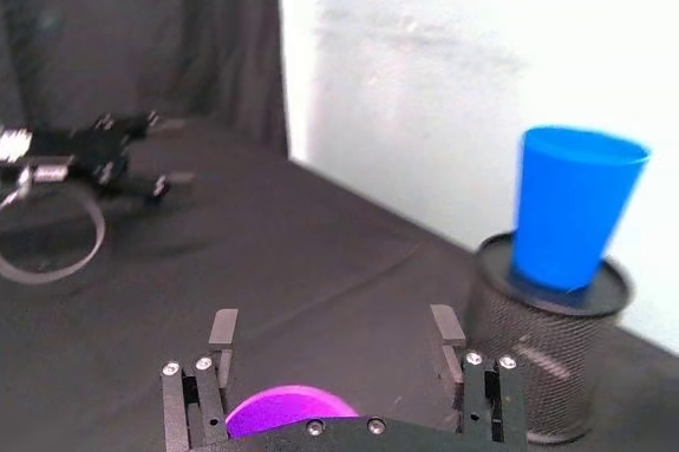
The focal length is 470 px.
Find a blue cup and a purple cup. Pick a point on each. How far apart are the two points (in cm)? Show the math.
Blue cup: pixel (580, 174), depth ≈ 22.7 cm
Purple cup: pixel (275, 407), depth ≈ 21.0 cm
Difference across the image ≈ 18.3 cm
Depth difference = 22.7 - 21.0 = 1.7 cm
Total distance = √(difference across the image² + depth difference²) = √(18.3² + 1.7²) = 18.4 cm
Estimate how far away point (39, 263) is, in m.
0.431
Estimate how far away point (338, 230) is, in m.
0.510
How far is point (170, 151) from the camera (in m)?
0.723
